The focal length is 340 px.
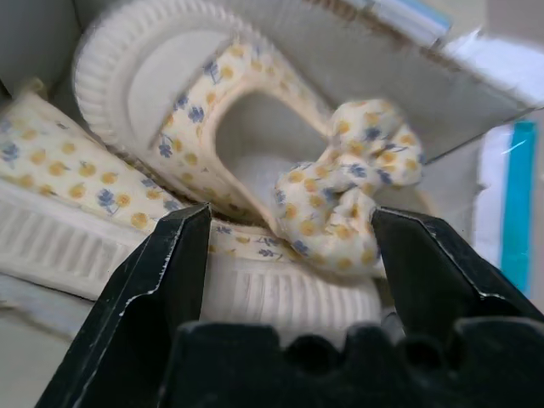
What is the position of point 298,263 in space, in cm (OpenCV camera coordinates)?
(1.0, 2.0, 11.1)

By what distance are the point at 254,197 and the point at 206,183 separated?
0.059 ft

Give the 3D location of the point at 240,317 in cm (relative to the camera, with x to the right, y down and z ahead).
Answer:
(-0.8, 3.4, 10.0)

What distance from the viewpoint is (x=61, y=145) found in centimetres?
10.8

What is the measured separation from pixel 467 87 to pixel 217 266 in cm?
12.3

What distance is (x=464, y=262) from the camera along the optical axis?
6.6 cm

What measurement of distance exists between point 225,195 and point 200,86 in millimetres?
39

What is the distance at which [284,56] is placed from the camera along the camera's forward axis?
142 millimetres

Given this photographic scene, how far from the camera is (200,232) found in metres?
0.097

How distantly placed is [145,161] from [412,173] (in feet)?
0.303

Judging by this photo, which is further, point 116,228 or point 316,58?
point 316,58

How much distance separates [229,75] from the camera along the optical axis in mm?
117

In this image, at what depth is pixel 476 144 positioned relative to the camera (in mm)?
143

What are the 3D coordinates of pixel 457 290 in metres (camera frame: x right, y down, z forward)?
(0.037, 0.017, 0.065)

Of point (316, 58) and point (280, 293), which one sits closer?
point (280, 293)

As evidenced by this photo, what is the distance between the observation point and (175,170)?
0.394 feet

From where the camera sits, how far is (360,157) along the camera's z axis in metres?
0.110

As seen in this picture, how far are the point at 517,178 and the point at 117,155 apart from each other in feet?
0.491

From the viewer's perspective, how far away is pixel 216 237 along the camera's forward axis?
11.3 cm

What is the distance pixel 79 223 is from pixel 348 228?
0.269 ft
